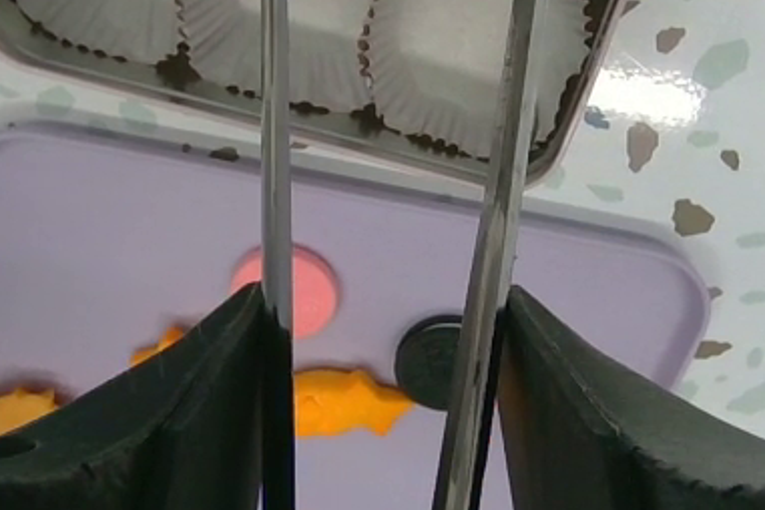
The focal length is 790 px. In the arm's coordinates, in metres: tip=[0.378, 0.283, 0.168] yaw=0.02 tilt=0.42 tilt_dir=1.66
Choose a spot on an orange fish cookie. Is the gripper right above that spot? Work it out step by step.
Orange fish cookie: pixel (338, 400)
Where the gripper would land: (401, 80)
Offset right in the picture ~ -0.028 m
Offset up in the picture ~ -0.147 m
Picture right, in the arm's axes = (cos(yaw), sin(yaw)) = (cos(0.02), sin(0.02)) = (1.000, 0.020)
Picture up, in the arm's axes = (-sin(yaw), cos(yaw)) = (-0.020, 1.000)
Move = offset right * picture right + offset up * picture up = -0.028 * (1.000, 0.020) + (-0.147) * (-0.020, 1.000) = (-0.025, -0.148) m
New position = tip + move = (0.378, 0.283) + (-0.025, -0.148) = (0.353, 0.135) m
Length of the move = sqrt((-0.025)**2 + (-0.148)**2) = 0.150 m
Lined up (within 0.02 m)? 0.150 >= 0.02, so no
